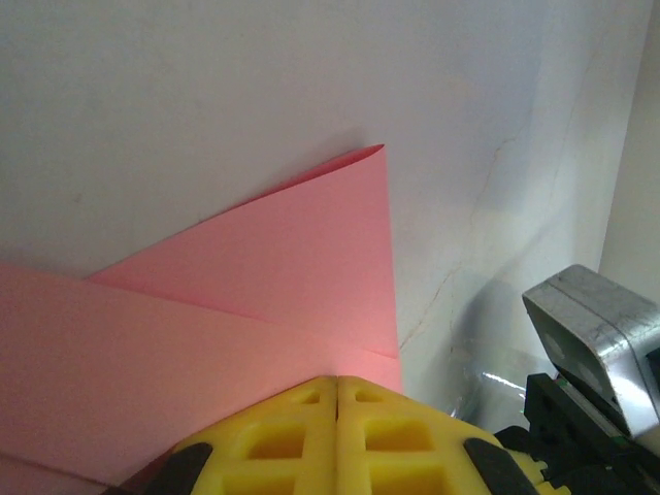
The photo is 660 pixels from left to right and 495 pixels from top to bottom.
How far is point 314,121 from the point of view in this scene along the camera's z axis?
76 mm

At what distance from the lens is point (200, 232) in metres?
0.062

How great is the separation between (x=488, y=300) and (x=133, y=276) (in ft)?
0.524

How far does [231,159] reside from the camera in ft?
0.208

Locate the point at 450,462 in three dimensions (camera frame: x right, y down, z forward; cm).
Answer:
(1.7, 3.1, 5.8)

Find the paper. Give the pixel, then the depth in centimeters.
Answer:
(259,310), 7.4 centimeters

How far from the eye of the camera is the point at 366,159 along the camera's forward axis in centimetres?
8.9

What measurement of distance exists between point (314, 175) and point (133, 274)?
3.8cm

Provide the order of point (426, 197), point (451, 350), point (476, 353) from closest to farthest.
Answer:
1. point (426, 197)
2. point (451, 350)
3. point (476, 353)

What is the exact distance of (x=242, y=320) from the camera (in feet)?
0.235

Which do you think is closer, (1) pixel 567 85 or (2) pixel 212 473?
(2) pixel 212 473

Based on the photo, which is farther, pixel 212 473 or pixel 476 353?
pixel 476 353

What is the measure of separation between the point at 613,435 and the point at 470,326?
0.064m

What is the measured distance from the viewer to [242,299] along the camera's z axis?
2.79 inches

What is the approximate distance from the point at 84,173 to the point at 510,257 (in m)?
0.187

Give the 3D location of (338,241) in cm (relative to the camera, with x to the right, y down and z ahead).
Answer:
(0.2, -0.1, 8.8)

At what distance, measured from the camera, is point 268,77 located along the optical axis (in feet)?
0.215

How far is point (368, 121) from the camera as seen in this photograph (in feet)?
0.288
